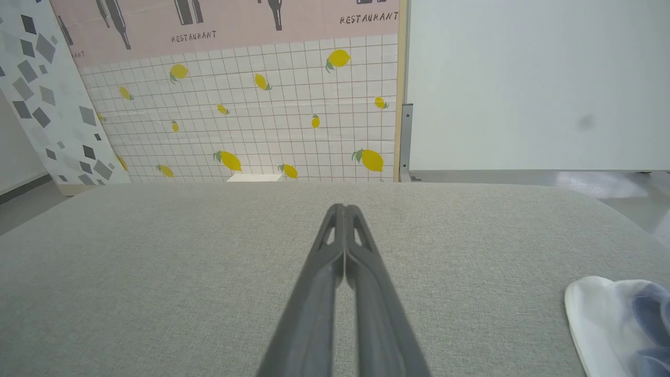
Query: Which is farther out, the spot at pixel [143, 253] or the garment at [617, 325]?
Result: the spot at pixel [143, 253]
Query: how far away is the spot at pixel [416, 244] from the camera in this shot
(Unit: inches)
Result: about 12.5 inches
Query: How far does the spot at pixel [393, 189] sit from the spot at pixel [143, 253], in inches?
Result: about 15.2 inches
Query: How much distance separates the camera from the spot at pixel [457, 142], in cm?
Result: about 107.2 centimetres
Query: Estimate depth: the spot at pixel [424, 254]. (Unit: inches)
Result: about 11.8 inches
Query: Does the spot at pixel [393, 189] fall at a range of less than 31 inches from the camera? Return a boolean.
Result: true
